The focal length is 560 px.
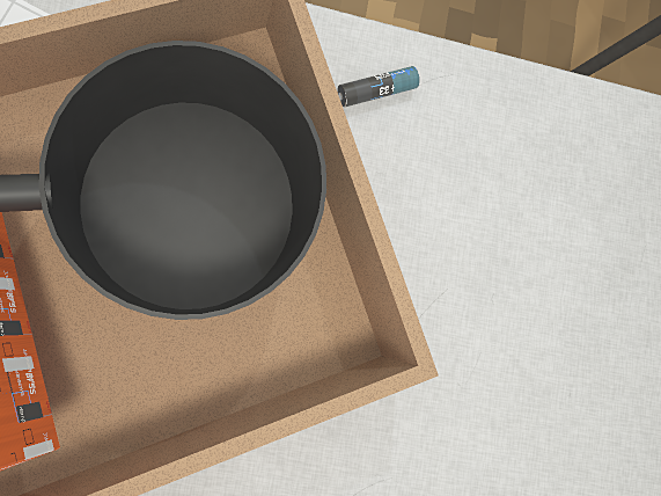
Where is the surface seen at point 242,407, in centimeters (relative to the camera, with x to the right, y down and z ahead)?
(-6.6, 11.9, 41.2)

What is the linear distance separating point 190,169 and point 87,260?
10.6cm

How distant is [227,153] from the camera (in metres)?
0.42

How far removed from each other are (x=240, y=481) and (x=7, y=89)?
33.5cm

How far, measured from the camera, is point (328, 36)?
46.4 centimetres

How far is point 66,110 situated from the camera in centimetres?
31.7

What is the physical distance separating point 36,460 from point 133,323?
0.11m

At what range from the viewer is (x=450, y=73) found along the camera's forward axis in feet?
1.60

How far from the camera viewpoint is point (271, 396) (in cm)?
41.8

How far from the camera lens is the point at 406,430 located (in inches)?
17.52

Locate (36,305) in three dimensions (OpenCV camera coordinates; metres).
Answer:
(-0.212, 0.041, 0.384)

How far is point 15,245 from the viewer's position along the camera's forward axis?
384mm

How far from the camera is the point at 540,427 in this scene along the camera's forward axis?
1.549 feet

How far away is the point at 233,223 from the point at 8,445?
0.21 metres
